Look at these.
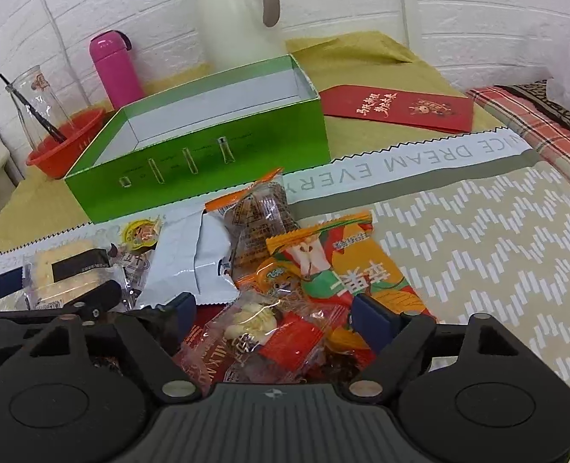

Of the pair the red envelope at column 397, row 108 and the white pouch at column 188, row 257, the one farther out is the red envelope.
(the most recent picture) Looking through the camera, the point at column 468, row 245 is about 19.8 centimeters away.
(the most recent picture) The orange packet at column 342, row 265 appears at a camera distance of 17.9 centimeters.
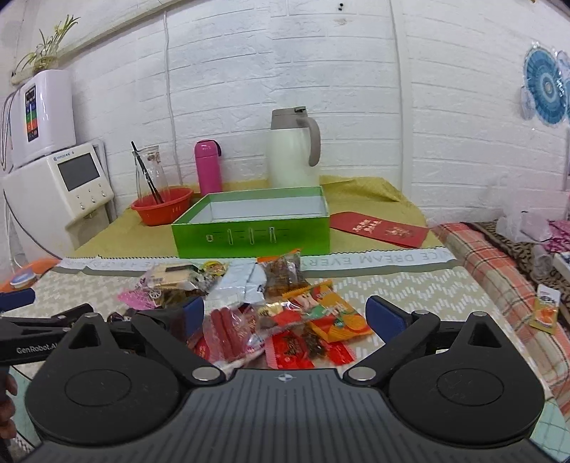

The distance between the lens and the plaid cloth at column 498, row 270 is 44.2 centimeters.
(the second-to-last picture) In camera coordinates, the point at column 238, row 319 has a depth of 16.2 centimeters.
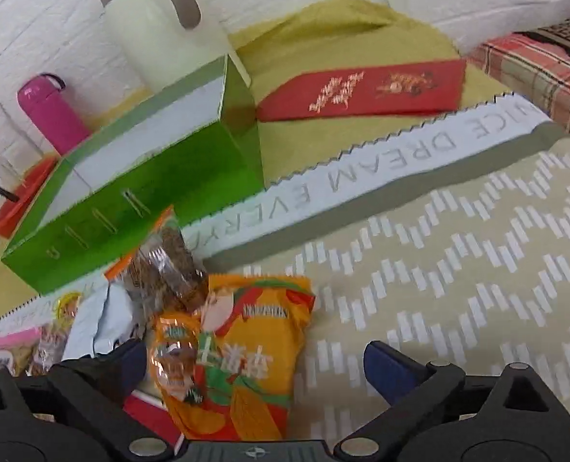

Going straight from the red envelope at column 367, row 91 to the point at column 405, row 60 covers 7.0 centimeters.
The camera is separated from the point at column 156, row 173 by 24.7 centimeters.
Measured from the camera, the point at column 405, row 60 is 33.0 centimeters away.
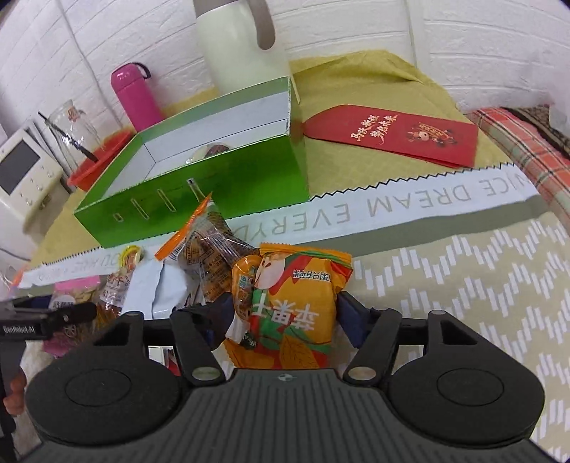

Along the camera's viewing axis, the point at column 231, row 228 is 23.9 centimeters out.
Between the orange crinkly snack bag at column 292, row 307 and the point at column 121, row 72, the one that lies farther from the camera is the point at column 121, row 72.
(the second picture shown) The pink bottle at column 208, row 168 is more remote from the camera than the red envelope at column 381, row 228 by 13.7 centimeters.
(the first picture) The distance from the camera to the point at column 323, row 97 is 41.3 centimeters.
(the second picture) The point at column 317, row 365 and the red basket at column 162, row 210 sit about 54.0 centimeters from each other.
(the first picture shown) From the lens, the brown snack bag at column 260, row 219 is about 21.0 centimeters away.
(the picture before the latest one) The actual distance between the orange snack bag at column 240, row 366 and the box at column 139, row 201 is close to 16.5 centimeters.
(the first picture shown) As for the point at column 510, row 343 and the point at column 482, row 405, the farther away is the point at column 510, row 343.
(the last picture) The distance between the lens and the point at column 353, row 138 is 28.2 centimeters.
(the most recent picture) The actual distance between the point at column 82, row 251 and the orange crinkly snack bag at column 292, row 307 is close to 36.1 centimeters.
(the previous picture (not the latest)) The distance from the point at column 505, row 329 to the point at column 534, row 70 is 43.1 centimeters.
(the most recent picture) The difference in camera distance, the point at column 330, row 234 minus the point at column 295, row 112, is -7.1 centimeters.
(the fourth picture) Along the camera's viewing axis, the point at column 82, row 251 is 31.1 centimeters out.
